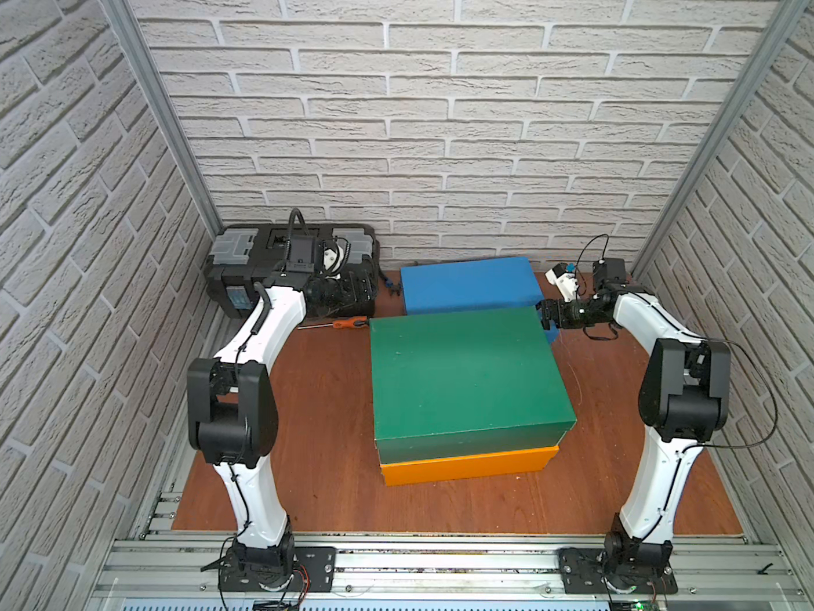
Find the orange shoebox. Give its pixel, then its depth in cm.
(504, 462), 78.2 cm
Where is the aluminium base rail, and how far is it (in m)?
(423, 567), 0.770 m
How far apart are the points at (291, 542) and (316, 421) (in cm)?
28.9
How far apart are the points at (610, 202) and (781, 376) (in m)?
0.54
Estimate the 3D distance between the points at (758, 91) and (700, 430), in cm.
71.8
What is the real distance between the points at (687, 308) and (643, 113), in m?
0.48
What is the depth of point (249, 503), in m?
0.58
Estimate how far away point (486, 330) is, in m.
0.81
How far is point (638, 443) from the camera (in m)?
0.91
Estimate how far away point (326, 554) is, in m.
0.77
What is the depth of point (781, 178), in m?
0.78
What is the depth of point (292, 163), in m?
1.01
